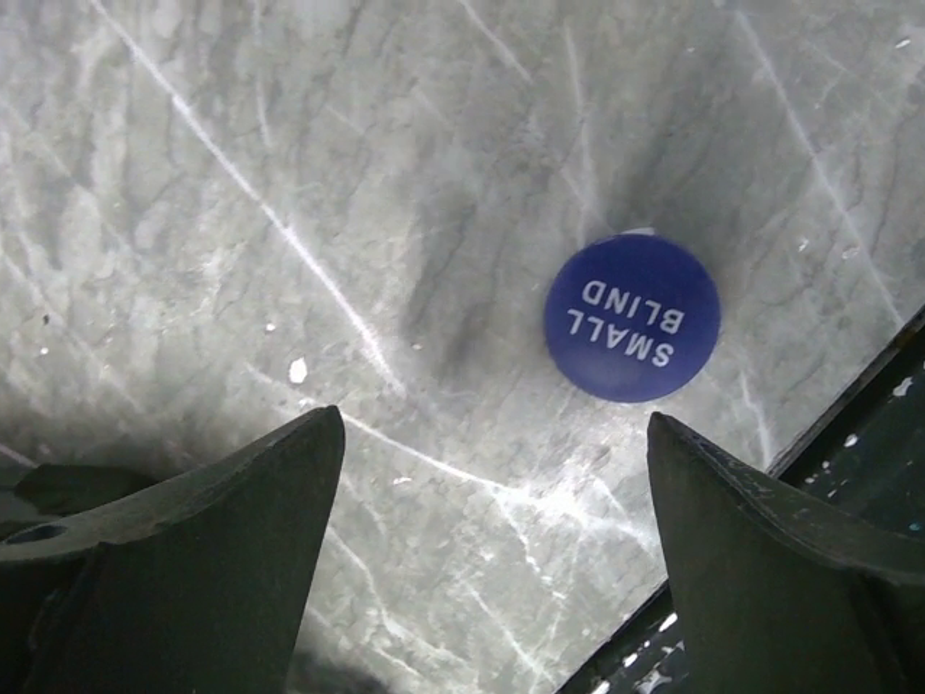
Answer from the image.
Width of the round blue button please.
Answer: 4.7 centimetres
